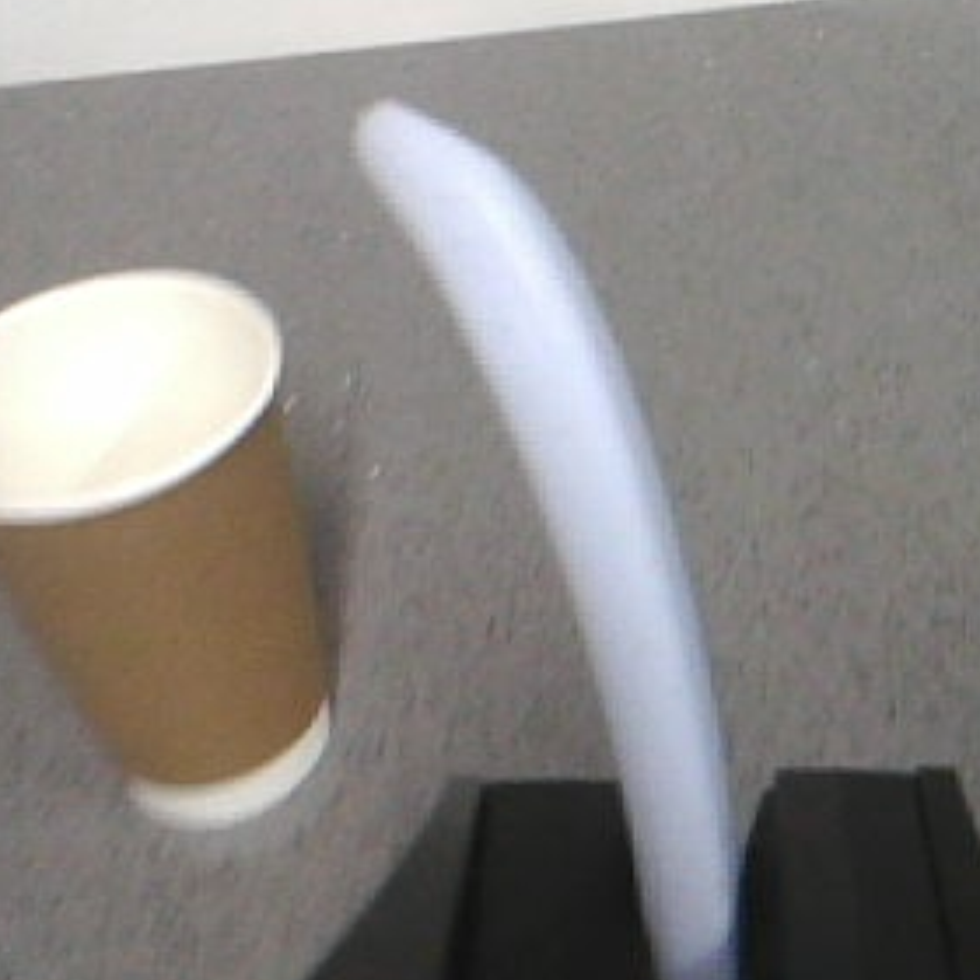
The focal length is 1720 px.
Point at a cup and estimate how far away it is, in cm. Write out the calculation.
Pixel: (96, 428)
Edges: (21, 302), (328, 733)
Size in pixels = √((328 − 21)² + (733 − 302)²) = 529 px
Real size ≈ 14.2 cm
Distance from the camera = focal length × real size ÷ size in pixels = 1720 × 14.2 ÷ 529 = 46.2 cm
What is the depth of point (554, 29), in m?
0.826
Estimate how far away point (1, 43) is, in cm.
81.2
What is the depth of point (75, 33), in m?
0.812
